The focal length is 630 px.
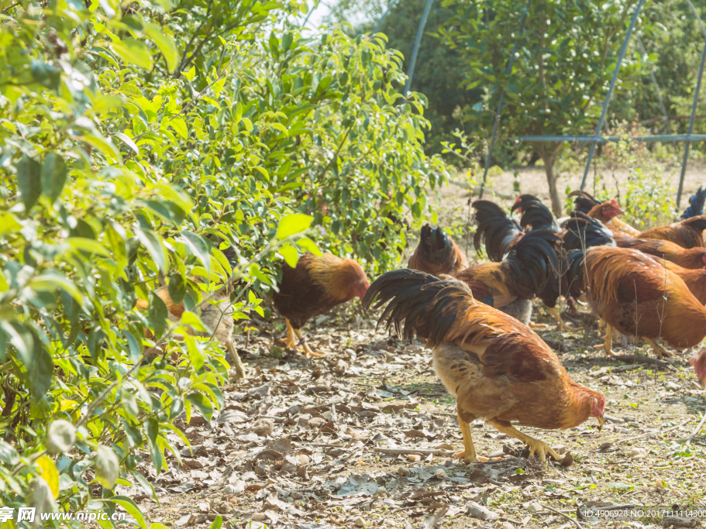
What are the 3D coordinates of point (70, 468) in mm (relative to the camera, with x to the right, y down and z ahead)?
(-908, 656, 2026)

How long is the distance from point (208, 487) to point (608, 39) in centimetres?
1121

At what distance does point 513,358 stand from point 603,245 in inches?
153

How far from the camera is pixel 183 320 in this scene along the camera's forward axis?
1.57 metres

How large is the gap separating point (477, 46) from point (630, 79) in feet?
9.95

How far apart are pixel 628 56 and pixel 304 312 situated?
511 inches

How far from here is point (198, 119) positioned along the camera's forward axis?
9.97 feet

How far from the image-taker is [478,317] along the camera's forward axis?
4227 mm

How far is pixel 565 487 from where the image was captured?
364 cm

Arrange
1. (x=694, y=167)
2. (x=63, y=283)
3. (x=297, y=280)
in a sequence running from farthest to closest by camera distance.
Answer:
1. (x=694, y=167)
2. (x=297, y=280)
3. (x=63, y=283)

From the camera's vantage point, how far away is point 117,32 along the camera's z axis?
2.58 metres

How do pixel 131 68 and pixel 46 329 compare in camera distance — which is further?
pixel 131 68

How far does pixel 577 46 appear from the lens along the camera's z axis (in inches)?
456

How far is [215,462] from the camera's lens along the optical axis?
397 centimetres

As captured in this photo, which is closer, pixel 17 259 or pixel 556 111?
pixel 17 259

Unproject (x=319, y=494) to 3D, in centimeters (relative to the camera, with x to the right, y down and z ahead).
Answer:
(-19, 132, 359)

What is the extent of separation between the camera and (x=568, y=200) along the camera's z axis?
1024 centimetres

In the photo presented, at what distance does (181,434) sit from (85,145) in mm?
835

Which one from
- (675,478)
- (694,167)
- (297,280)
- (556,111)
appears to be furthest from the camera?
(694,167)

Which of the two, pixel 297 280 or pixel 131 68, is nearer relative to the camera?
pixel 131 68

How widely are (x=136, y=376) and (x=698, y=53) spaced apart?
2449 centimetres

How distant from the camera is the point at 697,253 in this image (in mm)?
7159

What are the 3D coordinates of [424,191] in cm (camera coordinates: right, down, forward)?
(75, -77, 658)
